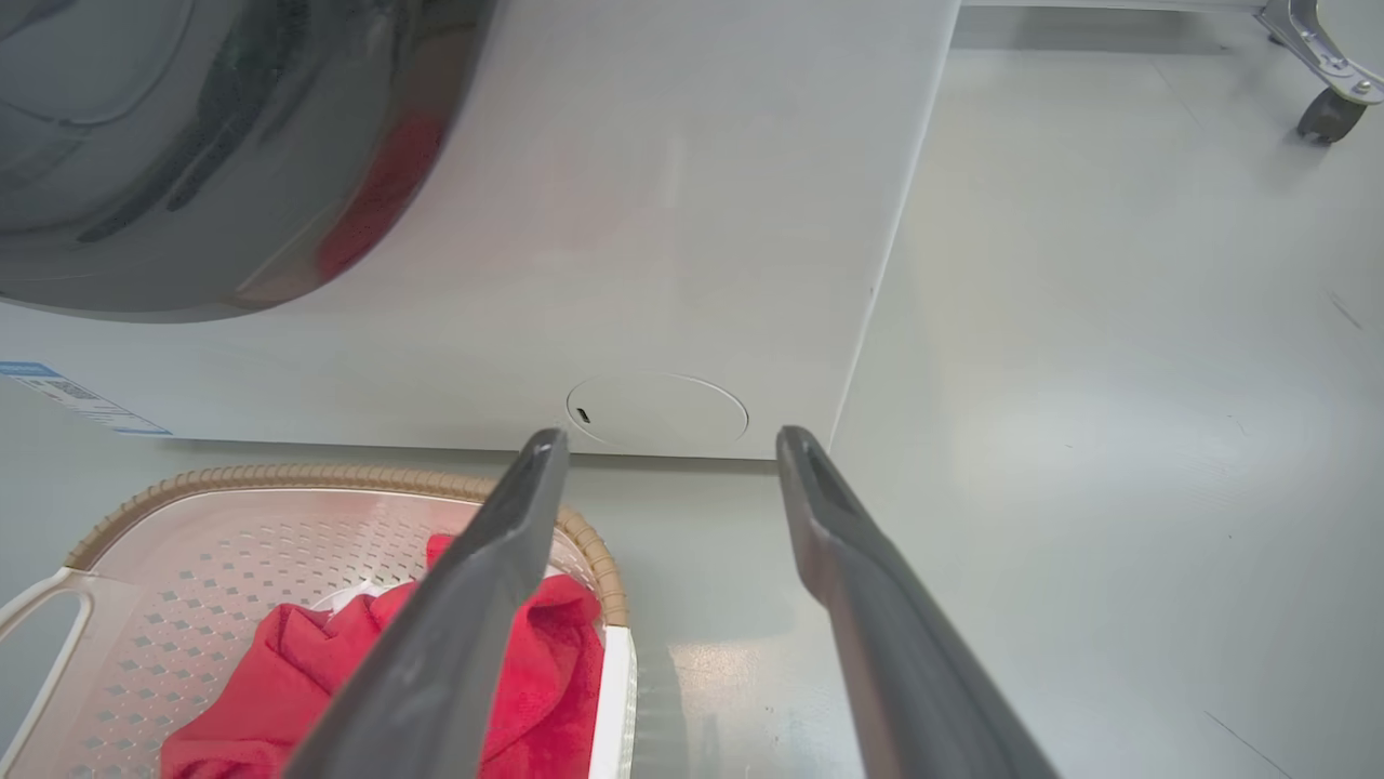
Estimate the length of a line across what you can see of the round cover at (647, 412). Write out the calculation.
True size ~ 11.2 cm
Edge pixels: (565, 410), (748, 416)
Size in pixels = sqrt((748 - 565)**2 + (416 - 410)**2) = 183 px
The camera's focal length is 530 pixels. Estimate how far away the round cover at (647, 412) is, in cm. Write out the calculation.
Distance = focal length * true size / size in pixels = 530 * 11.2 / 183 = 32.4 cm
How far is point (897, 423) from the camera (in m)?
0.40
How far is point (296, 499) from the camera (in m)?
0.29
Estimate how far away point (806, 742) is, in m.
0.30
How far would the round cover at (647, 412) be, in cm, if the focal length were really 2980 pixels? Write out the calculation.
Distance = focal length * true size / size in pixels = 2980 * 11.2 / 183 = 182.4 cm
